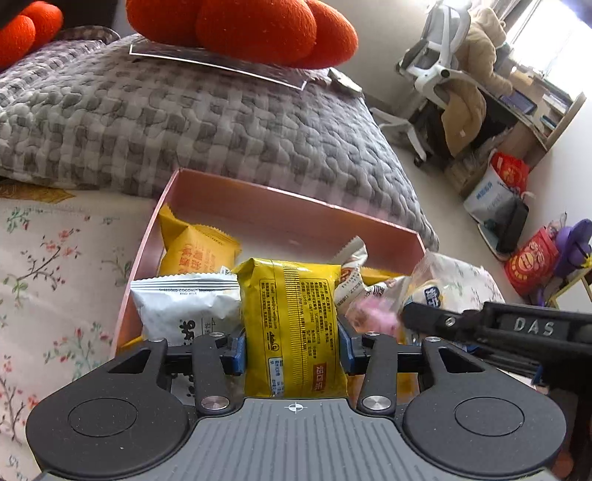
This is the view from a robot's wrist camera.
| depth of the spot at [149, 205] (centimeters) | 22.1 |
| distance from camera to the spot at [446, 217] (centimeters) | 127.6 |
| camera-to-spot at [97, 224] distance (centimeters) | 18.6 |
| straight-line distance the spot at [97, 224] to the spot at [149, 205] (centimeters) | 5.2 |
| far object the spot at [336, 60] vs the spot at [182, 37] | spot at [336, 60] |
| estimated depth of the spot at [448, 126] (centimeters) | 127.6 |
